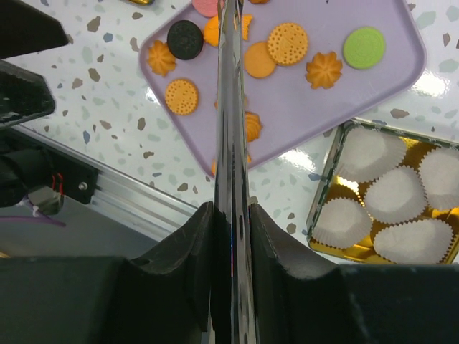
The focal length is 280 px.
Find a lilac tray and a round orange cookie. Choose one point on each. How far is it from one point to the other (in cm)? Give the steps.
Lilac tray: pixel (297, 112), depth ≈ 36.4 cm
Round orange cookie: pixel (182, 94), depth ≈ 37.8 cm
Difference across the image ≈ 15.3 cm
Depth difference = 37.8 − 36.4 = 1.4 cm
Distance = √(difference across the image² + depth difference²) = √(15.3² + 1.4²) = 15.4 cm
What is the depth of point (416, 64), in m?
0.319
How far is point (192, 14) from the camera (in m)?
0.351
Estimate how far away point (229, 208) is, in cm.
13.0
